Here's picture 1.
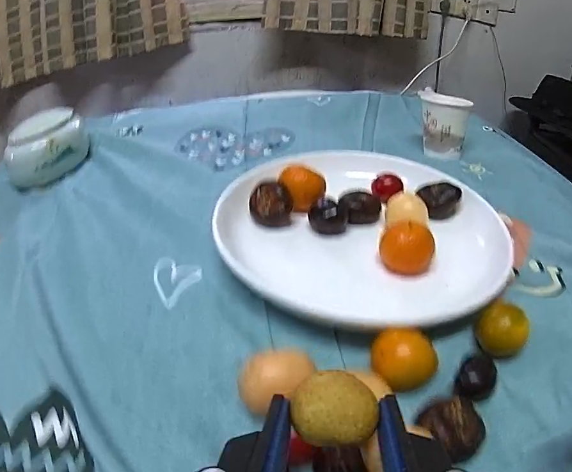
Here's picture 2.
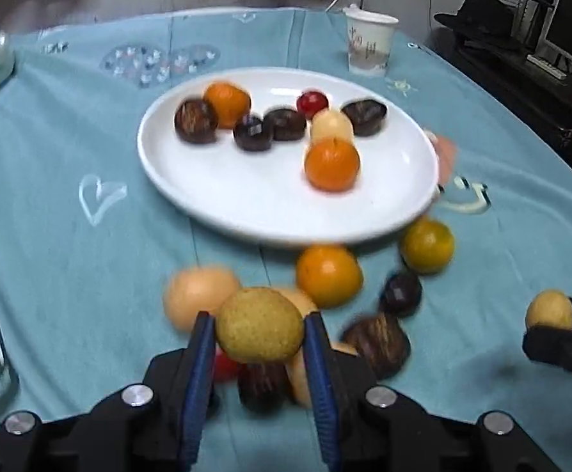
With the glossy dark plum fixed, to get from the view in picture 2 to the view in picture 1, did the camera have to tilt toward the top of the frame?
Yes.
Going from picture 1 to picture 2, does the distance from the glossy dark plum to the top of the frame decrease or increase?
Decrease.
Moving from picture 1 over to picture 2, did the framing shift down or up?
Down.
